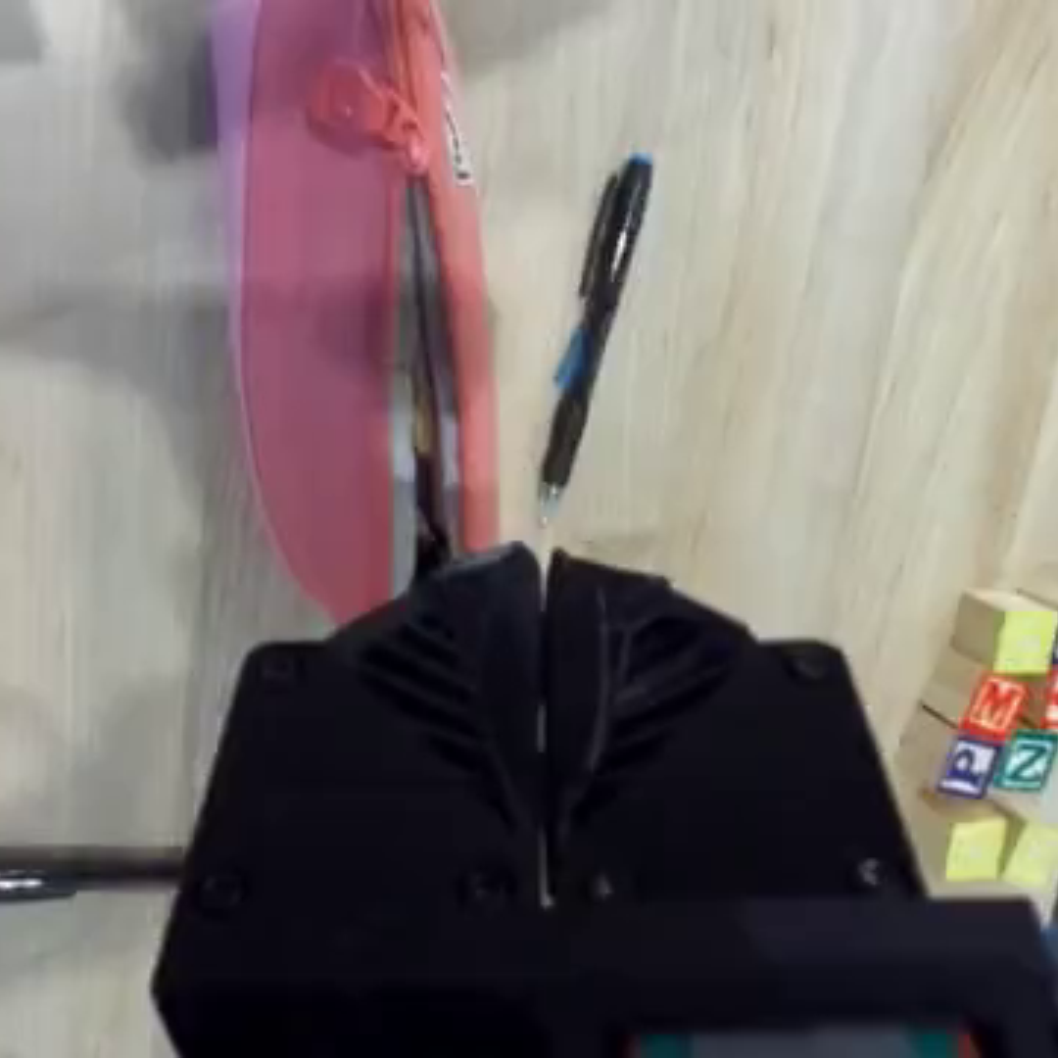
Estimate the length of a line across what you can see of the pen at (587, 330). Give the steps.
Actual span ≈ 13.9 cm
Opposite edges: (538, 507), (636, 156)
Span in pixels = √((636 - 538)² + (507 - 156)²) = 364 px
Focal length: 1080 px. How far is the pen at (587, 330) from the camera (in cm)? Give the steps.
Distance from the camera = focal length · actual span / span in pixels = 1080 · 13.9 / 364 = 41.2 cm
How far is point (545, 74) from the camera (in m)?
0.394
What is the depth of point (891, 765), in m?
0.522
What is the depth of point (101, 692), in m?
0.400
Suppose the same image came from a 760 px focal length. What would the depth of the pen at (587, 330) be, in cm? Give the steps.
Distance from the camera = focal length · actual span / span in pixels = 760 · 13.9 / 364 = 29.0 cm
